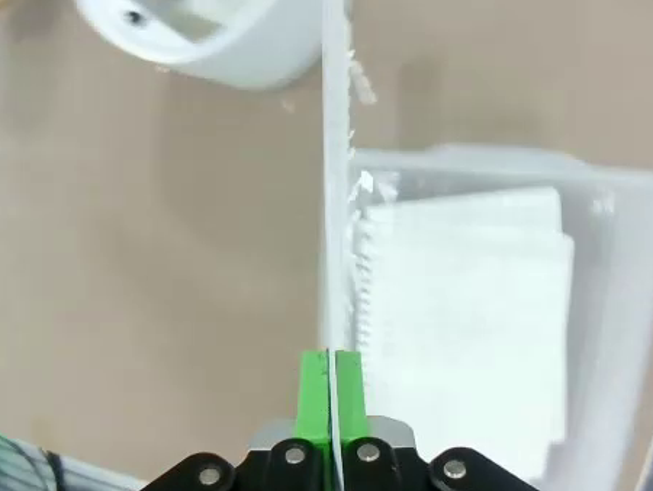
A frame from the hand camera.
> Camera distance of the basket located at [626, 238]?
a) 67.7 cm
b) 34.7 cm
b
> What's the extra depth of the spot at pixel [61, 103] beyond the spot at pixel [602, 145]?
a) 4.3 cm
b) 14.9 cm
c) 8.0 cm
c
> How far does the spot at pixel [243, 67] lie from the point of view of this shot?
a) 60.7 cm
b) 42.9 cm
c) 21.5 cm
d) 30.4 cm
d
> 20 cm: is the spot at pixel [142, 73] farther than that from the camera?
a) No
b) Yes
b
> Give me the depth of the spot at pixel [190, 186].
a) 40.8 cm
b) 18.8 cm
a
> Estimate how far the spot at pixel [243, 67] lies from the basket located at [626, 238] in the physical scene.
a) 29.3 cm
b) 6.9 cm
c) 14.2 cm
a
> What is the true 3D distance from the spot at pixel [135, 189] to the spot at pixel [142, 73]?
a) 4.3 cm
b) 9.6 cm
c) 2.9 cm
d) 6.4 cm
b
